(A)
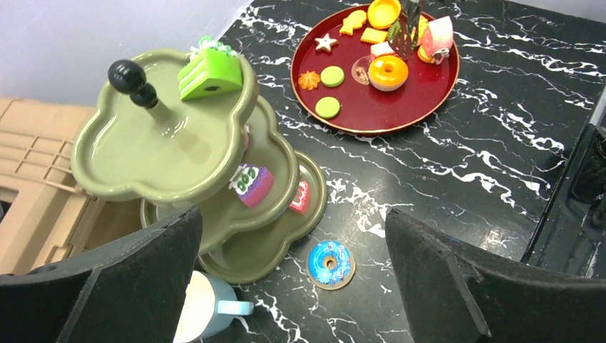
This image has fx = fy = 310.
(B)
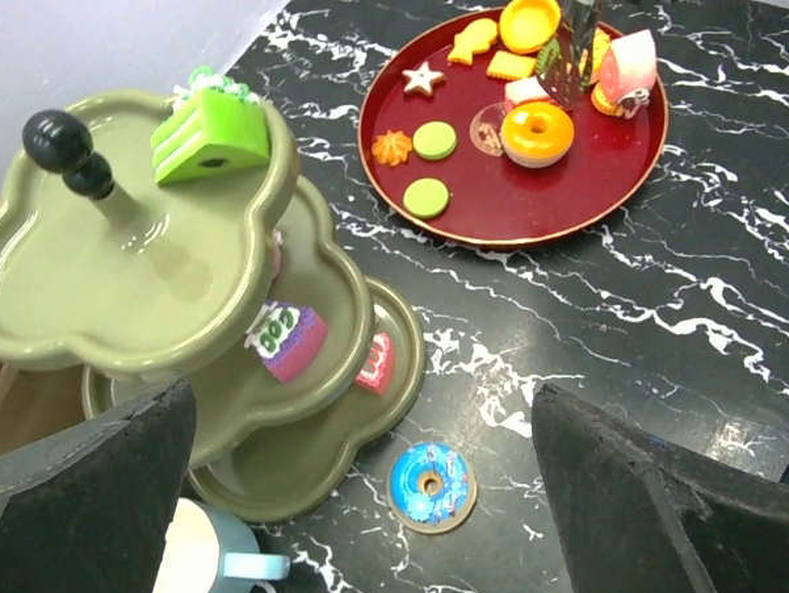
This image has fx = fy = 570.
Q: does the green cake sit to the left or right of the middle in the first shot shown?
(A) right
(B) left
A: B
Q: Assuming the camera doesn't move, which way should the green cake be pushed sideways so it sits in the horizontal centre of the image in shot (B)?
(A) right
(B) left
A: A
